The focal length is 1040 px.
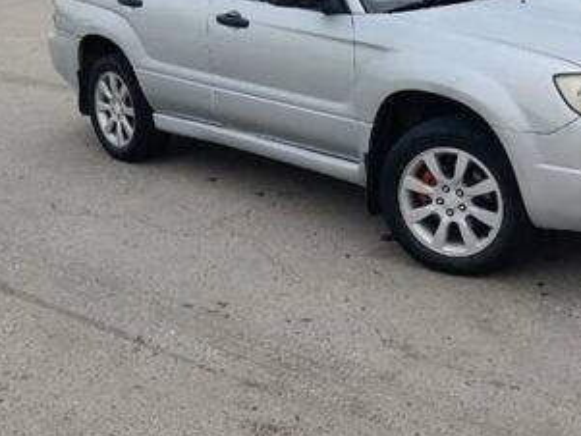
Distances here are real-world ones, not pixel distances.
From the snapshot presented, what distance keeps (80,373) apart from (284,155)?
1870 mm

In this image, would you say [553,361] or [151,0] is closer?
[553,361]

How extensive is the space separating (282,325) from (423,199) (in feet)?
3.02

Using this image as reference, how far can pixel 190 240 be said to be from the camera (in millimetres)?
5296

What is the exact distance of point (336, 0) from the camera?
16.1 ft

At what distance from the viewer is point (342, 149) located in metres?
5.04

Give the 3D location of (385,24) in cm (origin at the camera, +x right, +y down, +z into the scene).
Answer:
(43, -89, 469)

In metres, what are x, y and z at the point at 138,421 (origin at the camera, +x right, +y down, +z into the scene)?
(-0.50, 0.67, 3.60)

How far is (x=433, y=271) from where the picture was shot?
469 cm

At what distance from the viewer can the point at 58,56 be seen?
710 centimetres

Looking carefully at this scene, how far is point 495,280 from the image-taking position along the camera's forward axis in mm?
4540

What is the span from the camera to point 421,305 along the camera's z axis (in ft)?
14.3

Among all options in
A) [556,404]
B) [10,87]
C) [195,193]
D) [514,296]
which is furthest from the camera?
[10,87]

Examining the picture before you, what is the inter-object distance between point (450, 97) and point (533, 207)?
1.94 ft

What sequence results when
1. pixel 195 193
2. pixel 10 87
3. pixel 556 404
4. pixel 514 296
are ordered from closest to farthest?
pixel 556 404, pixel 514 296, pixel 195 193, pixel 10 87

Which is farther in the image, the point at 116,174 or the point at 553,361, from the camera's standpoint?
the point at 116,174

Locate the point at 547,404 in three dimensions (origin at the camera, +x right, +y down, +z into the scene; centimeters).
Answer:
(87, 63, 352)

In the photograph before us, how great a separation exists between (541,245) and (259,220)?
4.90 ft

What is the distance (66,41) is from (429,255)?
3.38 meters

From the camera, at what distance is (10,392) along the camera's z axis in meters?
3.86

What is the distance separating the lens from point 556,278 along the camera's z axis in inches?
178

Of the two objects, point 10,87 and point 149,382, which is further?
point 10,87

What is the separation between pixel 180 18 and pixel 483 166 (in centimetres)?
227
